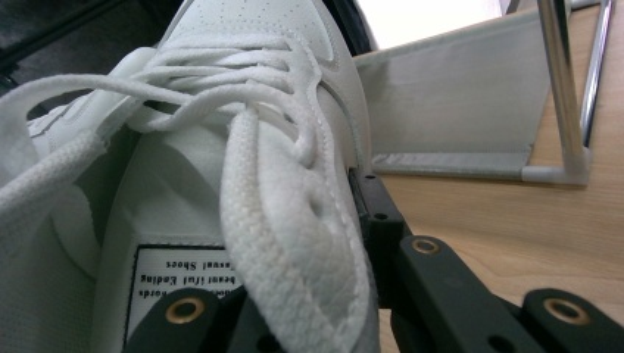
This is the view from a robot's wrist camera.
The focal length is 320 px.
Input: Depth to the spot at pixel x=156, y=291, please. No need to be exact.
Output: About 9 centimeters.
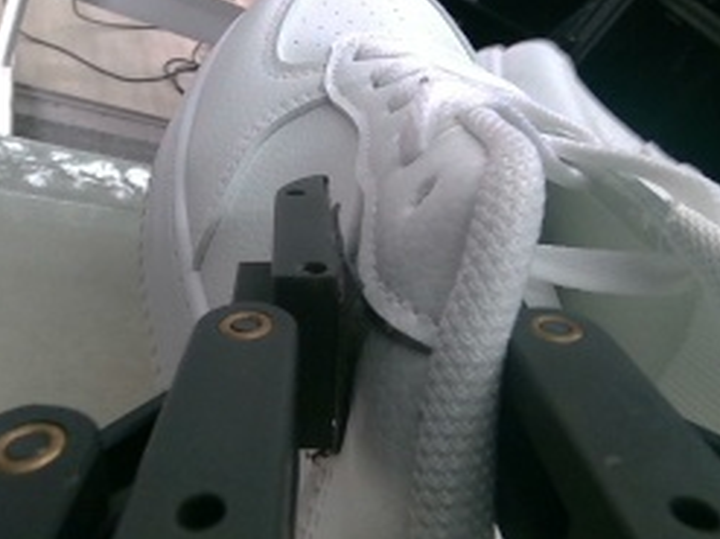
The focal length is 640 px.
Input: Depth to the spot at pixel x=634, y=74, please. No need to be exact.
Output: About 127 centimeters.
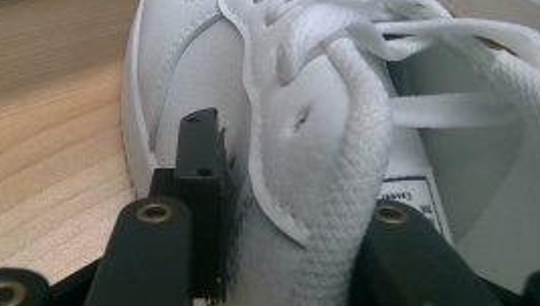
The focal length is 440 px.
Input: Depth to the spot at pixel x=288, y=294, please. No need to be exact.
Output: About 8 centimeters.
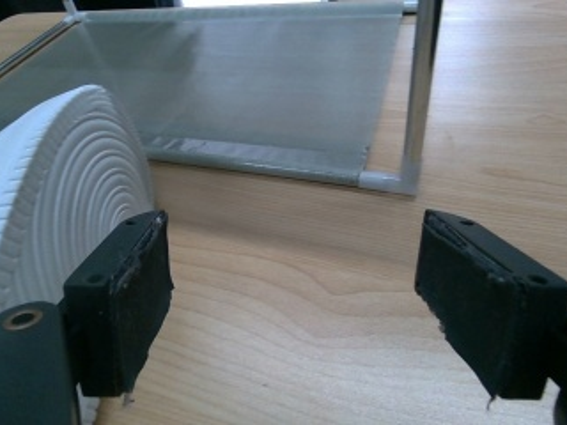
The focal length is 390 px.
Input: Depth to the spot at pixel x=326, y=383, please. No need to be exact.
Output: About 18 centimeters.
